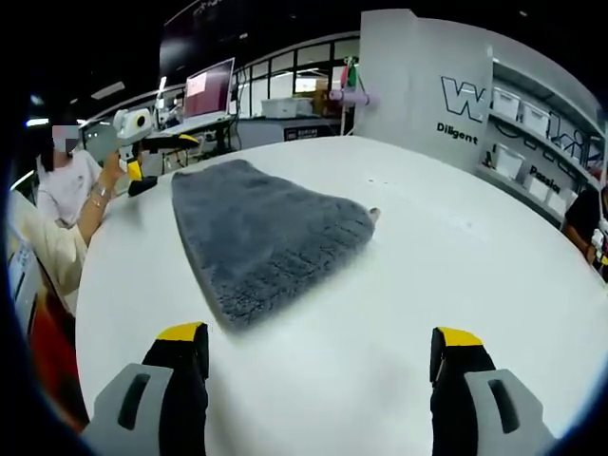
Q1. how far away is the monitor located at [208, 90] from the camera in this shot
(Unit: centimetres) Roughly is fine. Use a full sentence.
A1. Along the camera's viewing axis, the monitor located at [208, 90] is 57 centimetres out.

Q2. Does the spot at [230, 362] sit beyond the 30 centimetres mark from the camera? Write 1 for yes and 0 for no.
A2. 0

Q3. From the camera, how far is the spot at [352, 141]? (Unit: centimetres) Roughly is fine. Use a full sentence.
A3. By my estimate, the spot at [352, 141] is 86 centimetres from the camera.

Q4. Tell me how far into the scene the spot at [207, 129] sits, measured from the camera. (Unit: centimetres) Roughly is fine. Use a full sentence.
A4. The z-distance from the camera to the spot at [207, 129] is 58 centimetres.

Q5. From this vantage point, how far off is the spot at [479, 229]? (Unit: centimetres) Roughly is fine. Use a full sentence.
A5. In camera coordinates, the spot at [479, 229] has a depth of 29 centimetres.

